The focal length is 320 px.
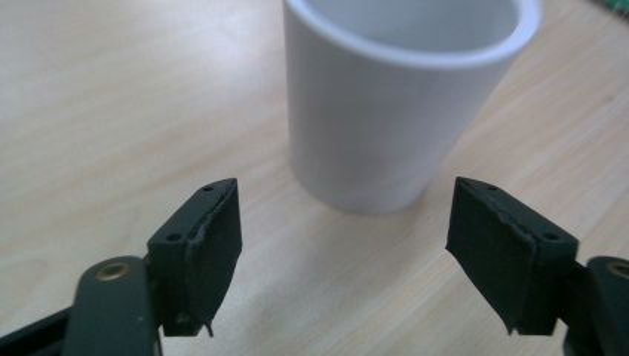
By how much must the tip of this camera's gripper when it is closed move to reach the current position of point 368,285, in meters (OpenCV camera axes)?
(0.016, 0.043, 0.037)

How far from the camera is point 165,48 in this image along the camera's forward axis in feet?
0.755

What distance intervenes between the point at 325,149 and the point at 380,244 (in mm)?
60

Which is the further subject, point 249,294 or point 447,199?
point 447,199

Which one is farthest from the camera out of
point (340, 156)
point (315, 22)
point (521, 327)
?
point (340, 156)

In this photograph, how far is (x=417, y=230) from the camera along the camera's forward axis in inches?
6.57

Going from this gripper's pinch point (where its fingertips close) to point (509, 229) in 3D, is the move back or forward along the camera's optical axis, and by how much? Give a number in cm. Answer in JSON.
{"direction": "back", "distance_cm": 4.3}

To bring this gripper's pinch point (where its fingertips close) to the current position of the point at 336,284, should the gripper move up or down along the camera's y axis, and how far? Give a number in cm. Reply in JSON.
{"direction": "down", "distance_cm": 4.2}

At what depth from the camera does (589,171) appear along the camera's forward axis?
19.4 cm

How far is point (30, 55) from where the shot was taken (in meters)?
0.217

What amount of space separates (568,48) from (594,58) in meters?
0.019

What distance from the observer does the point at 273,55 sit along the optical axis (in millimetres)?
232

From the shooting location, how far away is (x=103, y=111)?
0.641 feet

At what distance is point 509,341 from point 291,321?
96mm

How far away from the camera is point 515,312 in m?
0.069

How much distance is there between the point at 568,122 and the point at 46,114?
33.3 cm

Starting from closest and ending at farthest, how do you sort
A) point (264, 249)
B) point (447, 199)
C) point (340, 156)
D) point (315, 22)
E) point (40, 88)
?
point (315, 22)
point (340, 156)
point (264, 249)
point (447, 199)
point (40, 88)

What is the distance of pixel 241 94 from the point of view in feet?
0.689

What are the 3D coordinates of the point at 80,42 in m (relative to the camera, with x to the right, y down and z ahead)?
(-0.167, -0.097, 0.228)

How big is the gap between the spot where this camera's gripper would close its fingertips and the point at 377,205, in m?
0.053

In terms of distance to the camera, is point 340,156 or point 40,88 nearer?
point 340,156

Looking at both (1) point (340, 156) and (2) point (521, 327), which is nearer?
(2) point (521, 327)

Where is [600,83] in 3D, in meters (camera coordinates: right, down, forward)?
(0.213, -0.071, 0.238)

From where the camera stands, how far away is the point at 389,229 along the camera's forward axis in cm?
16.6

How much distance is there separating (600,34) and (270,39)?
0.278 m

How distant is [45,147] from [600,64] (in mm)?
388

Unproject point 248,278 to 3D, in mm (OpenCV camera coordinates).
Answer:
(-31, 46, 149)
